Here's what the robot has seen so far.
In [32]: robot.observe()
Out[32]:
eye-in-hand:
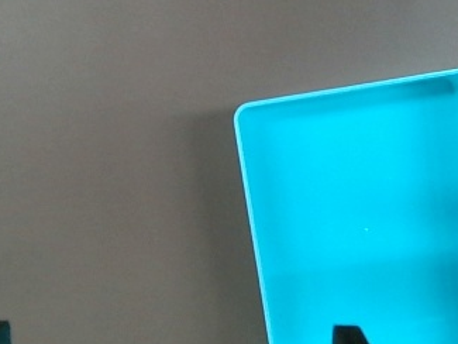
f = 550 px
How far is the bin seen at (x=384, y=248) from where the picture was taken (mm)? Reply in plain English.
The z-distance from the camera to the bin seen at (x=384, y=248) is 599 millimeters.
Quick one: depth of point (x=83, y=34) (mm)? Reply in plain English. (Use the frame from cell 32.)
Measured from the camera, point (x=83, y=34) is 555 millimeters away.
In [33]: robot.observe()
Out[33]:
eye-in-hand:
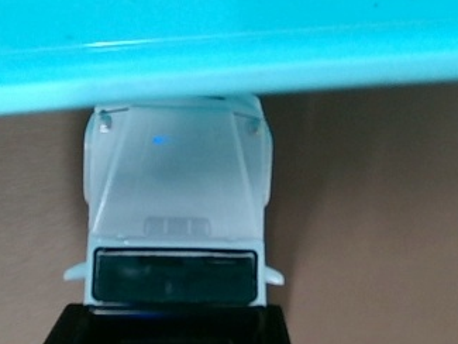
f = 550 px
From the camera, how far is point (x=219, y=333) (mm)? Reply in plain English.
The distance between the camera and point (x=219, y=333) comes out to 141 millimeters.
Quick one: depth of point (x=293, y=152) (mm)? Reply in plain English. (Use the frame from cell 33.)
The camera sees point (x=293, y=152) at a depth of 191 millimeters.
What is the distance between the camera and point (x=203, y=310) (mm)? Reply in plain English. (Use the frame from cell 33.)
The range from the camera to point (x=203, y=310) is 141 millimeters.
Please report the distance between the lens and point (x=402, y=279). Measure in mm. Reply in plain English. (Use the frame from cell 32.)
Measured from the camera, point (x=402, y=279) is 605 millimeters away.
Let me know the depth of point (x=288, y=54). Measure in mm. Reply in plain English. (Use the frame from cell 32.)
The depth at point (x=288, y=54) is 563 millimeters.
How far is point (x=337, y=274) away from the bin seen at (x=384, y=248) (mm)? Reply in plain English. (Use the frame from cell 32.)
In the real scene, point (x=337, y=274) and the bin seen at (x=384, y=248) are separated by 57 millimeters, point to point.
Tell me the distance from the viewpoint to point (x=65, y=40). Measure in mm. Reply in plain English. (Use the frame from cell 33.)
The distance between the camera and point (x=65, y=40) comes out to 176 millimeters.
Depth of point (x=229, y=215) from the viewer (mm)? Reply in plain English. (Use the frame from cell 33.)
Measured from the camera, point (x=229, y=215) is 147 millimeters away.
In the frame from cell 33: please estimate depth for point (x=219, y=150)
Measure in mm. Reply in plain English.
The estimated depth of point (x=219, y=150) from the camera is 149 millimeters.
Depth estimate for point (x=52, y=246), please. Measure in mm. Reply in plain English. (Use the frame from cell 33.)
The distance from the camera to point (x=52, y=246) is 192 millimeters.
